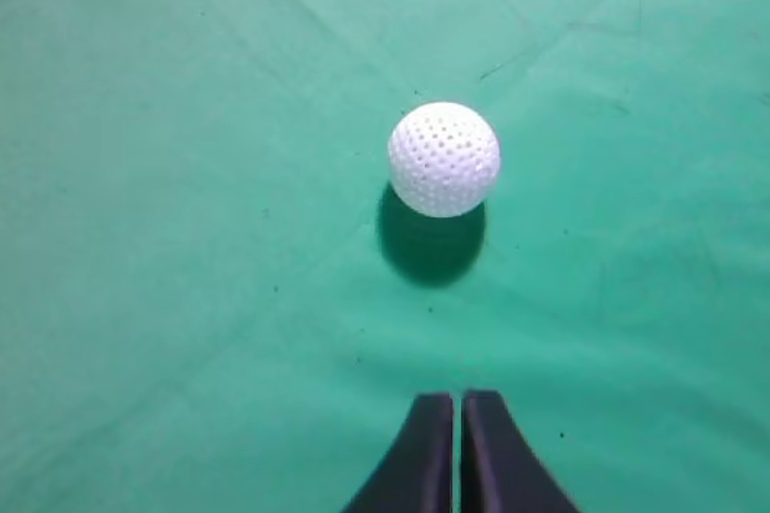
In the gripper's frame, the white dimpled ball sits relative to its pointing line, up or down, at 0.9 inches up.
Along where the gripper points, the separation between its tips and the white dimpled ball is 5.0 inches.
